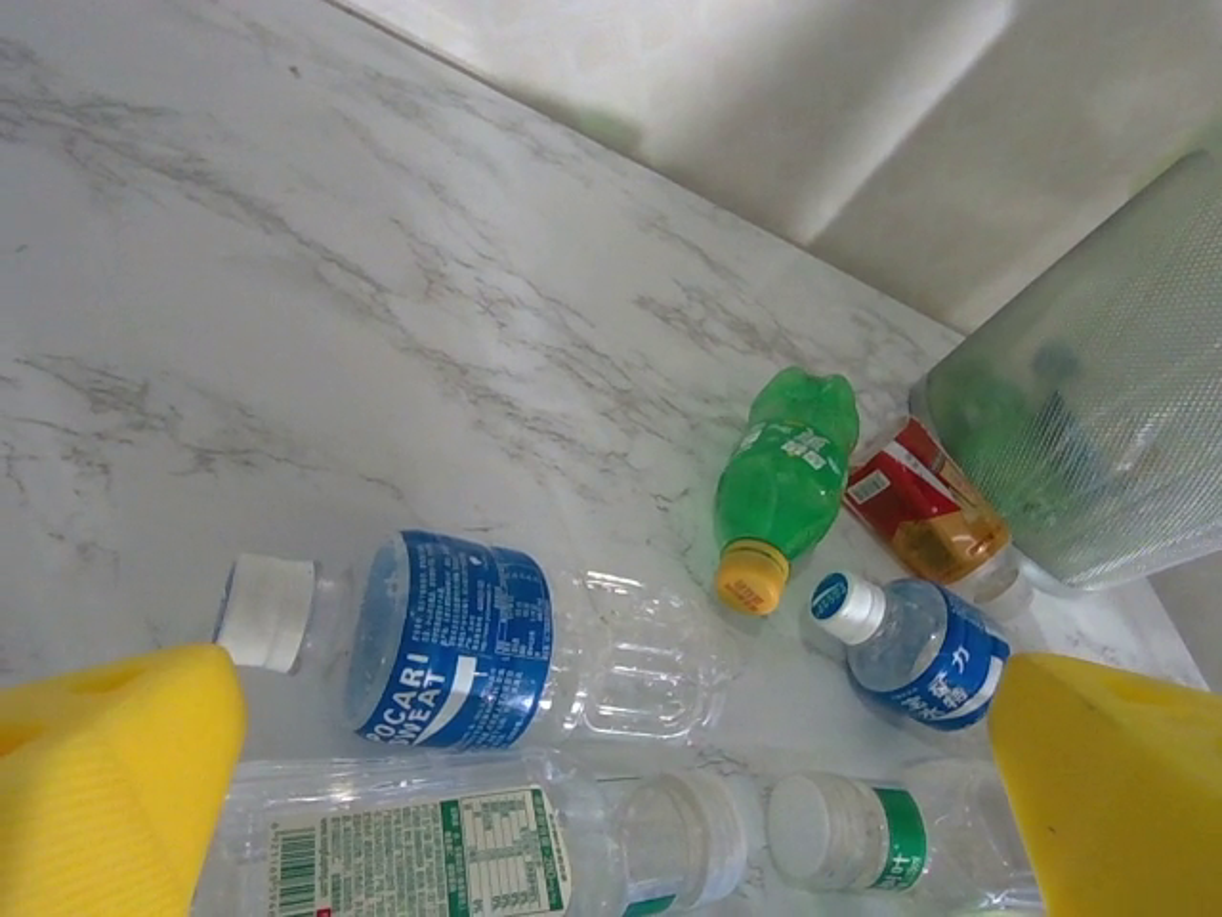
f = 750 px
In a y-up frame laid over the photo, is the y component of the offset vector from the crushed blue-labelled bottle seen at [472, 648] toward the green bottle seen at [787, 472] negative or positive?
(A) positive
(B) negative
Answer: A
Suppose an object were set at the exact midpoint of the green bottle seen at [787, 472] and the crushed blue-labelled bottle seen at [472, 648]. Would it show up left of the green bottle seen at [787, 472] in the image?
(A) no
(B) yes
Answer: B
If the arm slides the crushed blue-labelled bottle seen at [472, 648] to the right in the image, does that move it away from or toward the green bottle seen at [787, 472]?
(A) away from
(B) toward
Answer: B
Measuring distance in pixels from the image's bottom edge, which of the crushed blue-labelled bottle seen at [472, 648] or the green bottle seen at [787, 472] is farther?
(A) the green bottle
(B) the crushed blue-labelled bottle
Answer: A
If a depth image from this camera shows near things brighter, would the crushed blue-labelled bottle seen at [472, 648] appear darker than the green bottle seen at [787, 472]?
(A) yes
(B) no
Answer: B
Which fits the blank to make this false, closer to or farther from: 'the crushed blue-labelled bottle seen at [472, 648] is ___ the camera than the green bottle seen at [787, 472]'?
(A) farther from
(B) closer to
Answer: A
